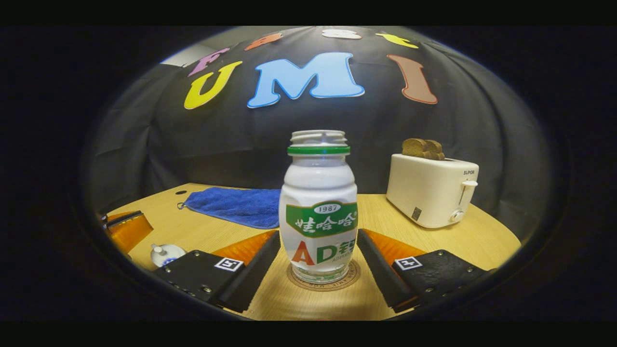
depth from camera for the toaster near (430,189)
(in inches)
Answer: 7.7
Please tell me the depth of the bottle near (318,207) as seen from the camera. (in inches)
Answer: 3.6
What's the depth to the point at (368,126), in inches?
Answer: 14.1
